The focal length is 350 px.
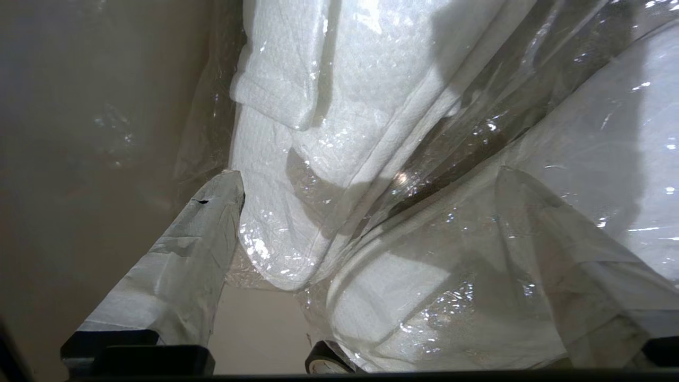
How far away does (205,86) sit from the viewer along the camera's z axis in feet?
0.680

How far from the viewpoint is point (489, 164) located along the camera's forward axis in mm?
157

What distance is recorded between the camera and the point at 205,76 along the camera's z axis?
0.669 ft

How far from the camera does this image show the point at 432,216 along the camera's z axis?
6.41 inches
